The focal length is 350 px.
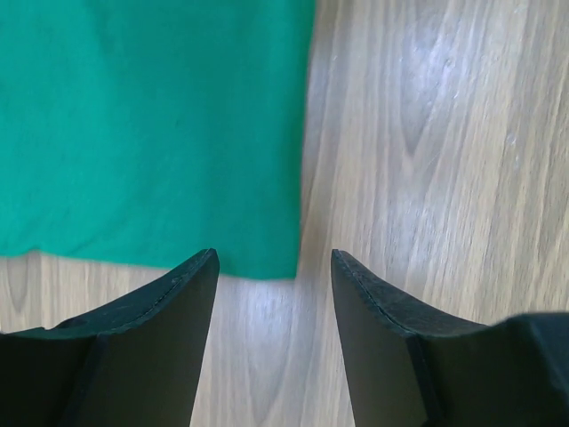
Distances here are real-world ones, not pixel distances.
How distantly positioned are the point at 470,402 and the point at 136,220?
17.7 centimetres

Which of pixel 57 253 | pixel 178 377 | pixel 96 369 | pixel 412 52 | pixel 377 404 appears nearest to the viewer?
pixel 96 369

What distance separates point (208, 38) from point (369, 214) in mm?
118

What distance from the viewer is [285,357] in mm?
196

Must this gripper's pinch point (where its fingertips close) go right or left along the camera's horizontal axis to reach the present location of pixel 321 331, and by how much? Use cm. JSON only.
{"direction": "right", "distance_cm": 2.5}

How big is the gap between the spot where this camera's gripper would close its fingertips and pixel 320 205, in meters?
0.045

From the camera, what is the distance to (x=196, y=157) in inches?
6.87

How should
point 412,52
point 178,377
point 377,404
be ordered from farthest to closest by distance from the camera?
1. point 412,52
2. point 178,377
3. point 377,404

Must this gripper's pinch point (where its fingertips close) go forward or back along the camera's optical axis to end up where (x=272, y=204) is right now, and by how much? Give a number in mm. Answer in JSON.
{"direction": "forward", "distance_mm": 29}

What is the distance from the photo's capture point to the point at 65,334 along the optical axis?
0.201 feet

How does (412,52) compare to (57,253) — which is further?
(57,253)

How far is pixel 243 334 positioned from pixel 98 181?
0.374ft

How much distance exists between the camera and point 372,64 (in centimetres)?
16.7

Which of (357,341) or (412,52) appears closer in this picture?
(357,341)

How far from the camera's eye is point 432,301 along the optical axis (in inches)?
7.29

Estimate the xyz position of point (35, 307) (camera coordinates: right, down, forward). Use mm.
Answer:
(-147, 52, 201)

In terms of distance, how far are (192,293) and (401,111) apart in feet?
0.422

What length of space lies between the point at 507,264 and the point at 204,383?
180 millimetres

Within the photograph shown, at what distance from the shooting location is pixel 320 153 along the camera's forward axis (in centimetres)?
17.5

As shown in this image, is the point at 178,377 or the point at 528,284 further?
the point at 528,284

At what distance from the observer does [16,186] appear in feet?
0.617

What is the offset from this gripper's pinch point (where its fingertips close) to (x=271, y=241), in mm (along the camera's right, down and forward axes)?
(-2, -4, 33)

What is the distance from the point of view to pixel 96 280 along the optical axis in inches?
7.70

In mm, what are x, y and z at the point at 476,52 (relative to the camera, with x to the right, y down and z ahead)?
(89, -79, 163)

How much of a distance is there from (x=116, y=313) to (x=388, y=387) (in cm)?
6.3

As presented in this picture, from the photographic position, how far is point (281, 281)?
188mm

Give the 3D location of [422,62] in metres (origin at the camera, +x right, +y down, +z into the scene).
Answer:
(0.065, -0.075, 0.165)
